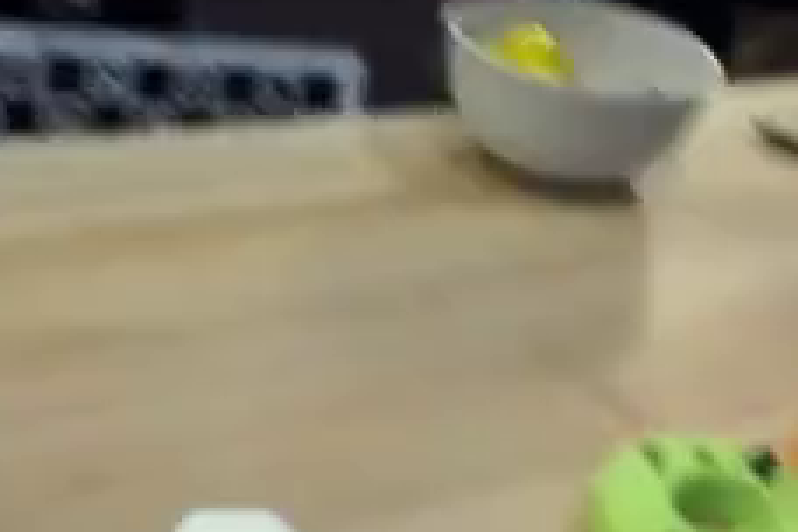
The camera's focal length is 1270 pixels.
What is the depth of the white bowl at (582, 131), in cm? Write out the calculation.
Real size ≈ 12.8 cm
Edge pixels: (449, 69), (694, 109)
Size in the image = √((694 − 449)² + (109 − 69)²) = 248 px
Distance from the camera = focal length × real size ÷ size in the image = 1270 × 12.8 ÷ 248 = 65.5 cm
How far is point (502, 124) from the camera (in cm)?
65.6
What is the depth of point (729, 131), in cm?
82.1
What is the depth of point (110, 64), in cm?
156.7
